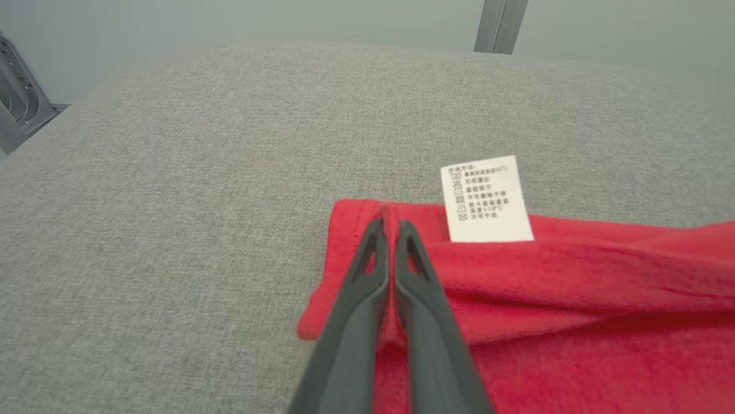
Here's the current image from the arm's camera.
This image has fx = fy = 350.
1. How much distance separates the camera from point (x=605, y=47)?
24.0 inches
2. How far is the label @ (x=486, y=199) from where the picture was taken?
4.4 inches
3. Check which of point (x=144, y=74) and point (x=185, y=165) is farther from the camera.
Point (x=144, y=74)
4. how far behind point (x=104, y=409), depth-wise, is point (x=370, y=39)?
20.8 inches
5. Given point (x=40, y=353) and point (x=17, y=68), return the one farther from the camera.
Point (x=17, y=68)
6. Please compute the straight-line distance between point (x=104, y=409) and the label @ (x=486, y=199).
6.0 inches
